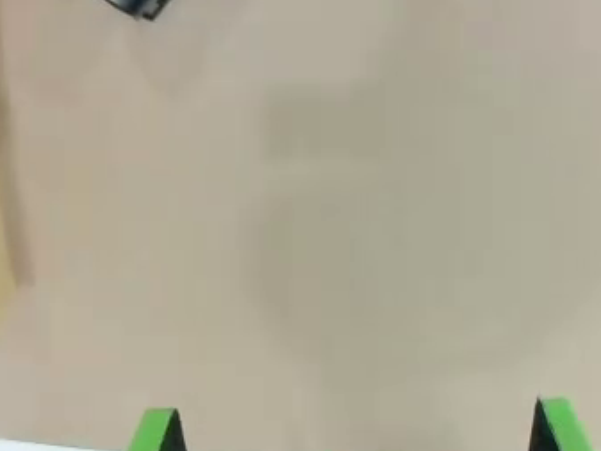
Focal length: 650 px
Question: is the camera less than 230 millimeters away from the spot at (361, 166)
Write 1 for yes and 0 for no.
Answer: 0

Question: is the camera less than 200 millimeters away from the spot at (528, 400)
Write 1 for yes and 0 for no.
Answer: 0

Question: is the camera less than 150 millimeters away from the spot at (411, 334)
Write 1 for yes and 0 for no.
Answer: 0

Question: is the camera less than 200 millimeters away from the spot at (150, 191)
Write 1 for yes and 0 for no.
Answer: 0

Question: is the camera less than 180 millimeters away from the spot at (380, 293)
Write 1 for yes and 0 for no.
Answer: 0

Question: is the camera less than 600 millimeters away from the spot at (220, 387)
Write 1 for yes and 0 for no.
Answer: 1

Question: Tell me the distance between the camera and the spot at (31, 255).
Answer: 345 millimeters

